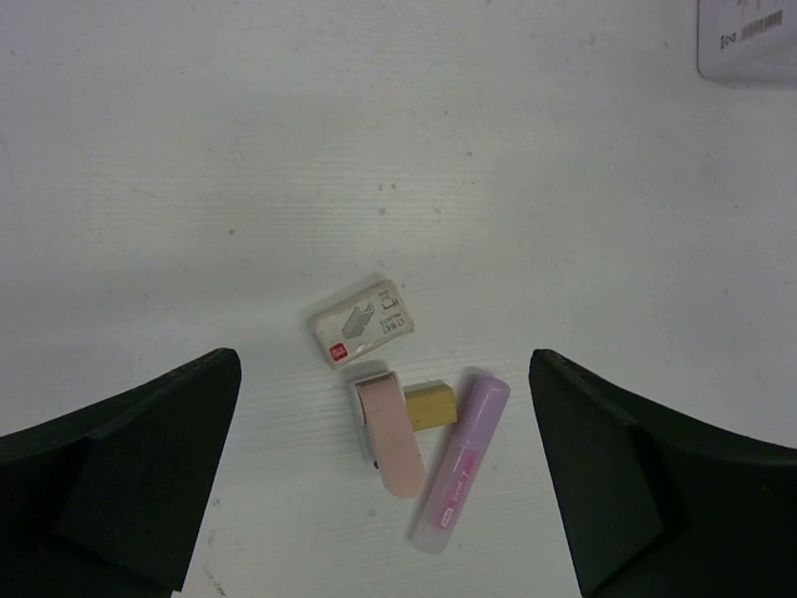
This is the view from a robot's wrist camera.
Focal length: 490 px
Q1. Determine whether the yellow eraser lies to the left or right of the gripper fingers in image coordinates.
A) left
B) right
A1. B

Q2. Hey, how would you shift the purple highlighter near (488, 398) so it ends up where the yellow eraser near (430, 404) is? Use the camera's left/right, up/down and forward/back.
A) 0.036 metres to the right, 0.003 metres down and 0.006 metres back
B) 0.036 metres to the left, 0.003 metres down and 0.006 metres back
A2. B

